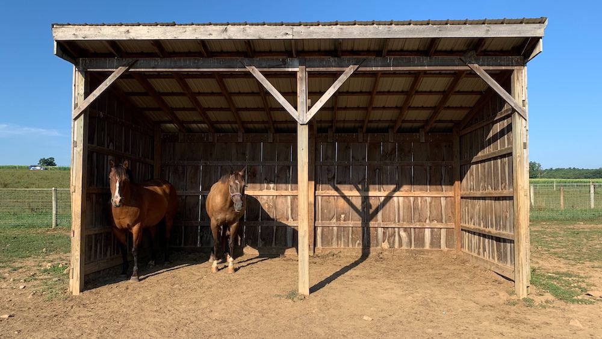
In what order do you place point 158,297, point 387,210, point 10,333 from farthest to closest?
point 387,210 > point 158,297 > point 10,333

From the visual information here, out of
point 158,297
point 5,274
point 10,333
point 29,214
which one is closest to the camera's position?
point 10,333

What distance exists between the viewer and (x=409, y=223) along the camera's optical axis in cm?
832

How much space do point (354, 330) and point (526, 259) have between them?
9.78ft

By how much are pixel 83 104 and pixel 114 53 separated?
3.02 feet

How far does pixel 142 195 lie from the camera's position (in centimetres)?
635

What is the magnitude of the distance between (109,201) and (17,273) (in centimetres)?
215

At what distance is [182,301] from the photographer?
4961mm

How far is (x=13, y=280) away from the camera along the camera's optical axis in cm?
584

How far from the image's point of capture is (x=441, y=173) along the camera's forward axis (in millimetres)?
8391

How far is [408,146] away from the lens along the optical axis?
8.55m

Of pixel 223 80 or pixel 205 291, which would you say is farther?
pixel 223 80

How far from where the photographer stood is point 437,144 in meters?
8.49

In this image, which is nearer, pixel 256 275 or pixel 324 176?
pixel 256 275

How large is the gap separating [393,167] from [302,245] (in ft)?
13.4

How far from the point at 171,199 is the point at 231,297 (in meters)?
3.32

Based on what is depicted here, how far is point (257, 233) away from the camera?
8.50 metres

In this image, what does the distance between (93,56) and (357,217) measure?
20.3 ft

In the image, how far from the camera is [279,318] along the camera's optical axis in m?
4.31

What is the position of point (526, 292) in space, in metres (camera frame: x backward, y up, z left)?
(-5.09, -1.77, -3.25)

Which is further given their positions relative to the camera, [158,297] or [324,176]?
[324,176]

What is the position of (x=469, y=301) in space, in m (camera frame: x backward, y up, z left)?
(-4.96, -1.85, -2.36)

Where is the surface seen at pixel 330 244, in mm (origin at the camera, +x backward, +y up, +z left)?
(-8430, -1783, -697)
